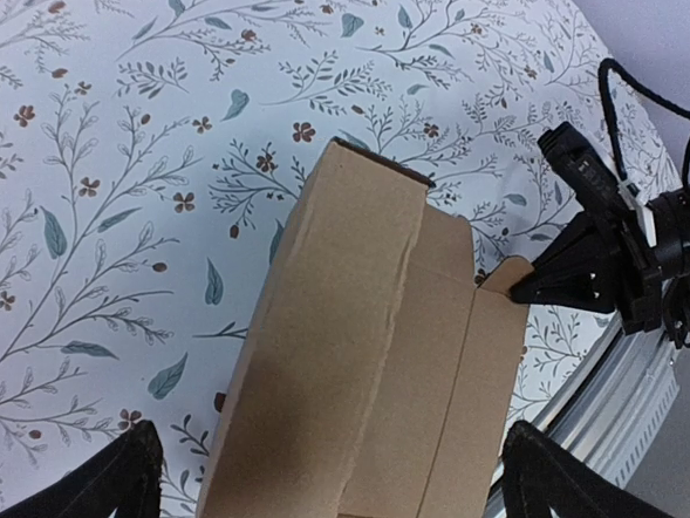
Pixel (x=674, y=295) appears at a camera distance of 37cm.
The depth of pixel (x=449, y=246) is 28cm.
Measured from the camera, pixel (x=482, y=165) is 31cm away.
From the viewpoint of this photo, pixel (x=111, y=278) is 20cm away.
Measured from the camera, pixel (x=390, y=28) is 31cm away.
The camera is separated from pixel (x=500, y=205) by 31cm.
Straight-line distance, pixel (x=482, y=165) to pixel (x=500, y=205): 4cm.
